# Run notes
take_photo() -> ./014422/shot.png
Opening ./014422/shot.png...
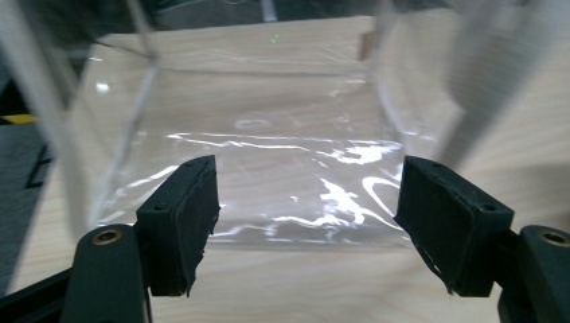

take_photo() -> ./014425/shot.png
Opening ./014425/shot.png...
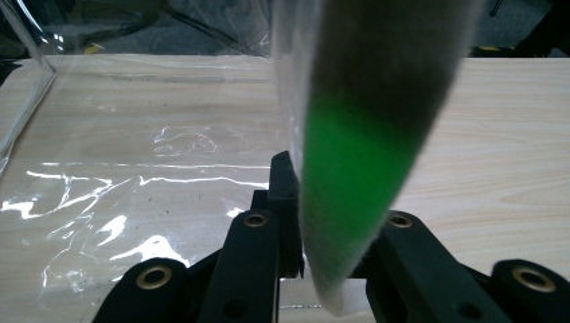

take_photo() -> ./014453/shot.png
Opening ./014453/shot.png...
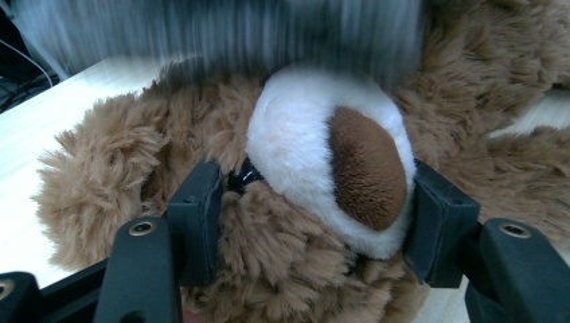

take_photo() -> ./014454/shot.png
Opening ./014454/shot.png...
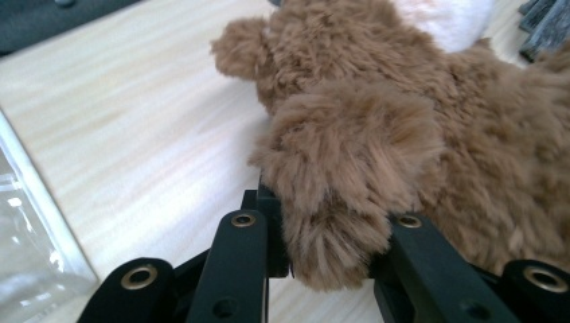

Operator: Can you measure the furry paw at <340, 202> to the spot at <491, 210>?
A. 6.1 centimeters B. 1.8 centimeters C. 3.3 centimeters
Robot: A
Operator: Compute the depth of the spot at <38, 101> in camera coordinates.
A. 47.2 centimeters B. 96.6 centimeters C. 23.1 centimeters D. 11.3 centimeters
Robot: C
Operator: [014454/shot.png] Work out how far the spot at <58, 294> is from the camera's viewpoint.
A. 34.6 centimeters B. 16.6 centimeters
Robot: B
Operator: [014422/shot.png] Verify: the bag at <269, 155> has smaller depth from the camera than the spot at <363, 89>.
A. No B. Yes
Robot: B
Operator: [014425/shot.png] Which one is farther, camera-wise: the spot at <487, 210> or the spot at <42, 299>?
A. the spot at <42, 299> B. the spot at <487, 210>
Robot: B
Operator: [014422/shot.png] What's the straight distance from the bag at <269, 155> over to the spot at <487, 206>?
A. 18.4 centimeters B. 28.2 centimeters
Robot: A
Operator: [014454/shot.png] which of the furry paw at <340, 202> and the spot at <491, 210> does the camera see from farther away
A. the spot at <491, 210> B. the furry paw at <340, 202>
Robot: A
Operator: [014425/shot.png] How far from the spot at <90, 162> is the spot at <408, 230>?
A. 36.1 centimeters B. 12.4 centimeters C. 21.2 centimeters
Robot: C
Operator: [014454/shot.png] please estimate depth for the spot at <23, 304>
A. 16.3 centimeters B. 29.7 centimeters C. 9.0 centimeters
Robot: A
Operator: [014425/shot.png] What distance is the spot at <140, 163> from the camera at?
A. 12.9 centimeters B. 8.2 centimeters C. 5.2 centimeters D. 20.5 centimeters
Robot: D
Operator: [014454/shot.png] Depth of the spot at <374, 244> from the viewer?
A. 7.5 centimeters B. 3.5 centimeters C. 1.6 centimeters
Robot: A
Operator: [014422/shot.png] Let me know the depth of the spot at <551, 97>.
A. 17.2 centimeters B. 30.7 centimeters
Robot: B
